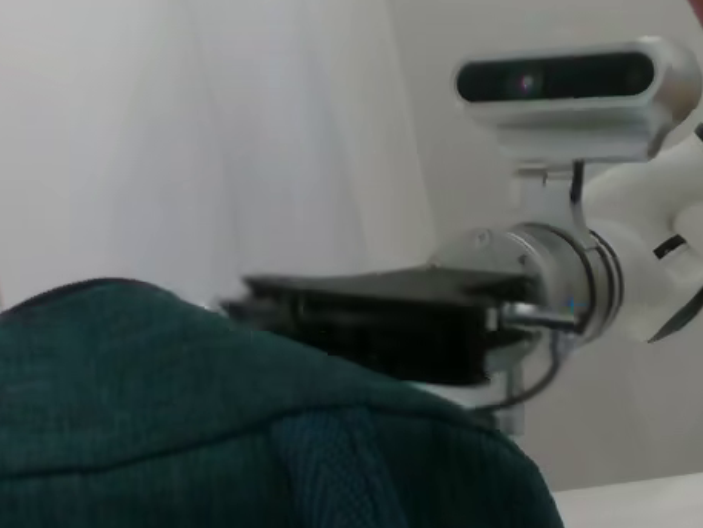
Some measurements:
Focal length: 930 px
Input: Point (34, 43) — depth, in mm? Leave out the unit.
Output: 745
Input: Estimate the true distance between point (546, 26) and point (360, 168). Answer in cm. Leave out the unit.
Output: 46.2
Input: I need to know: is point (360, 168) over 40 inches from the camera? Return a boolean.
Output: true
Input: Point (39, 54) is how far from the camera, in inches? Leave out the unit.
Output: 29.4
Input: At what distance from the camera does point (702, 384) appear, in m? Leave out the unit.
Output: 1.536
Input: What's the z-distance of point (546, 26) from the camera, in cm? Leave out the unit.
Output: 157.8
